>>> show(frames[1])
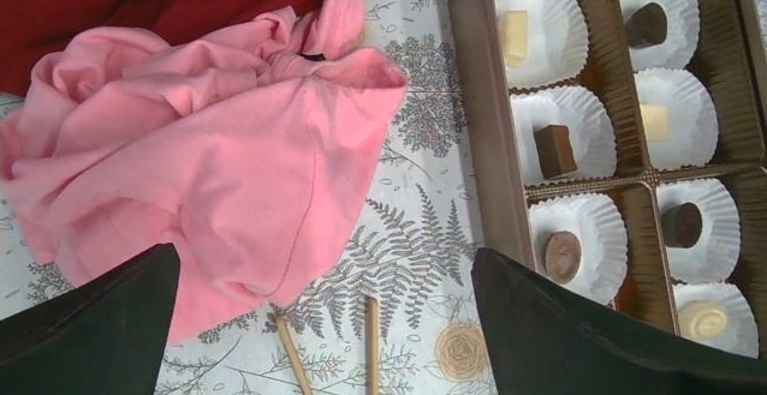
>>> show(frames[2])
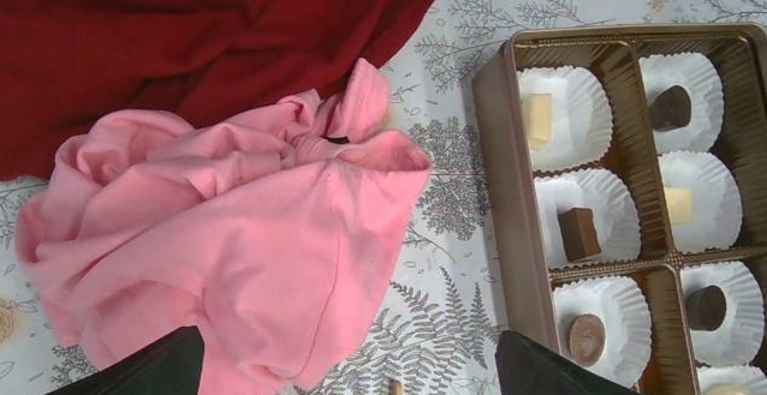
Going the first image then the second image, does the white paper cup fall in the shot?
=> yes
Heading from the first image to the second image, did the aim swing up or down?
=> up
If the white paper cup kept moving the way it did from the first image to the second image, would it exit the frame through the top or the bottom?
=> the bottom
